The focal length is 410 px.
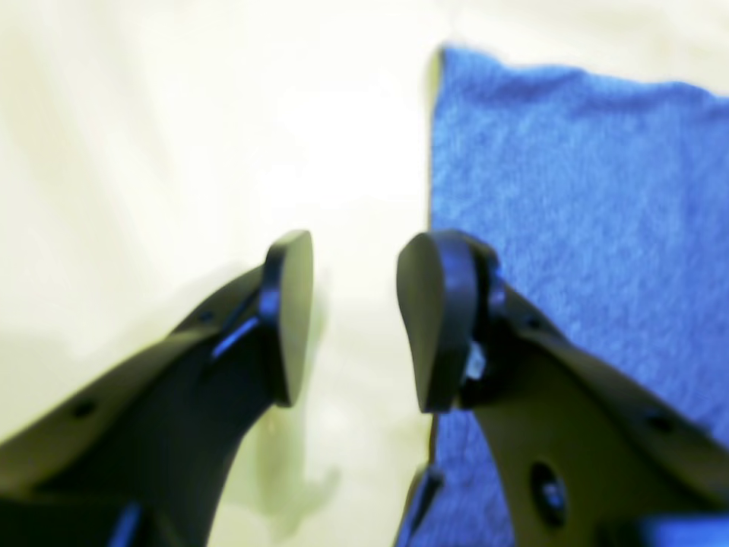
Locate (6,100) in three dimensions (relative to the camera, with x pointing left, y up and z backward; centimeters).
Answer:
(12.5, 6.0, -14.6)

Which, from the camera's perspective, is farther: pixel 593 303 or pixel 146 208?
pixel 593 303

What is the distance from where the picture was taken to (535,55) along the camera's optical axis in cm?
21.2

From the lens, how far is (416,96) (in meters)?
0.194

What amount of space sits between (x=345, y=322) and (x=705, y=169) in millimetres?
243

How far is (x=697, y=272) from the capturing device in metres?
0.249

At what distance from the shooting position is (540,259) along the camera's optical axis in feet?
0.695

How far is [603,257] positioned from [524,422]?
7.13 inches

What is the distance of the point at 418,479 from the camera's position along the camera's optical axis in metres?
0.196

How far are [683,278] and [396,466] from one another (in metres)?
0.206

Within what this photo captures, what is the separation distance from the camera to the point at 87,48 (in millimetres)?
155

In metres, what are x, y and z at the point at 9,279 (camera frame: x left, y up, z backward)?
(0.125, -0.002, -0.148)

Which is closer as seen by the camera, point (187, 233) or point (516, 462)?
point (516, 462)

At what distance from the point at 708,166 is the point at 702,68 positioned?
60 millimetres

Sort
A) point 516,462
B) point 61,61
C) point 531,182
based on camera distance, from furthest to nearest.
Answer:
1. point 531,182
2. point 61,61
3. point 516,462

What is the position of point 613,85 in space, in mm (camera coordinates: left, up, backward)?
(-137, 103, -223)

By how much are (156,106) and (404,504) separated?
205mm

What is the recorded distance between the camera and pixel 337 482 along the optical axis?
0.186 m

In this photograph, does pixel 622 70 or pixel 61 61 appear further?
pixel 622 70

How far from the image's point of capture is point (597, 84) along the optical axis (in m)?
0.220

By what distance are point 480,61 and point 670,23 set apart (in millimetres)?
139

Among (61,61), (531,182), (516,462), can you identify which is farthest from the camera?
(531,182)

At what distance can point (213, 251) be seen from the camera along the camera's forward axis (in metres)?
0.168
